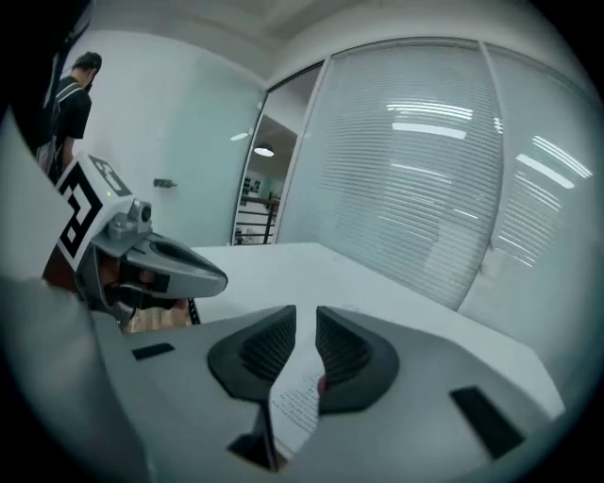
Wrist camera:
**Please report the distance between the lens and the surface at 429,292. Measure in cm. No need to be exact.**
Depth: 43 centimeters.

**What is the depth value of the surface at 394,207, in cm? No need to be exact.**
About 54 centimeters.

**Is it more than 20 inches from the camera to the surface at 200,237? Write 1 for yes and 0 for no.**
1

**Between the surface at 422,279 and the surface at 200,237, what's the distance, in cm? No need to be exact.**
~187 centimeters

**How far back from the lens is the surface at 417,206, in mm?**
474 millimeters, roughly.

